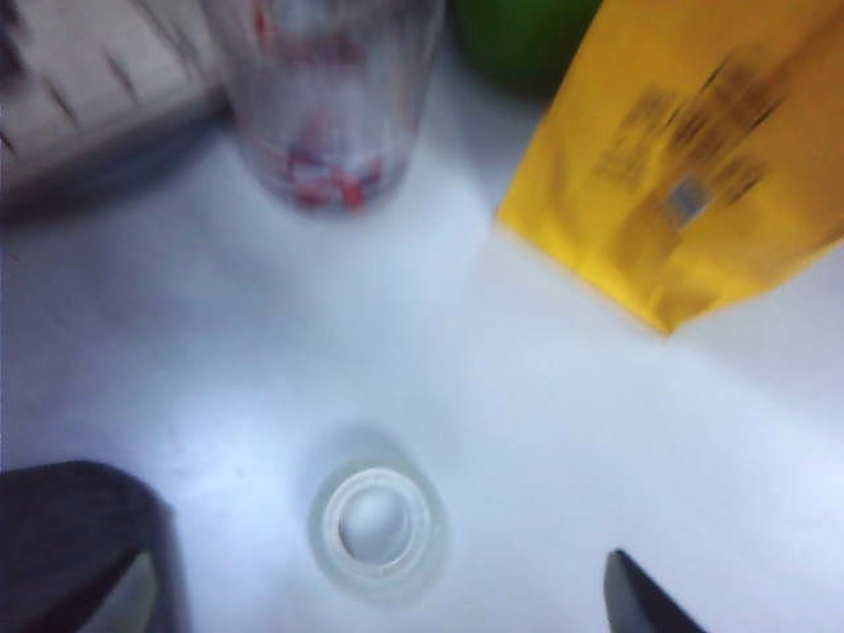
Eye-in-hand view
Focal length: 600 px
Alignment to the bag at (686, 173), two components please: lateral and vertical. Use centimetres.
right: 8.8 cm and up: 2.7 cm
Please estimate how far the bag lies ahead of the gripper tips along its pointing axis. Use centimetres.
around 12.6 cm
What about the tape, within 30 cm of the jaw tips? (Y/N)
Y
